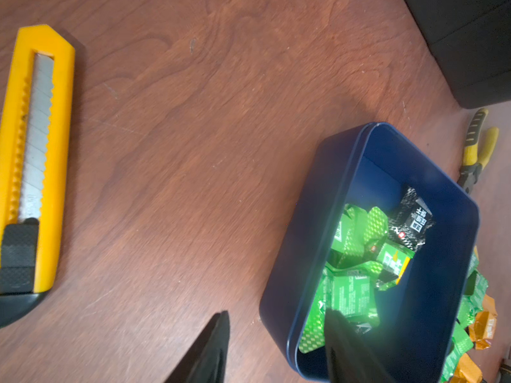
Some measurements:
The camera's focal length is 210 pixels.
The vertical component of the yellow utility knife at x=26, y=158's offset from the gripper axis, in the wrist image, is 5.2 centimetres up.
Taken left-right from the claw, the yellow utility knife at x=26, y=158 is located 13.9 centimetres left.
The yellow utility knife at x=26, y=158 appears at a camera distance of 11.7 centimetres.
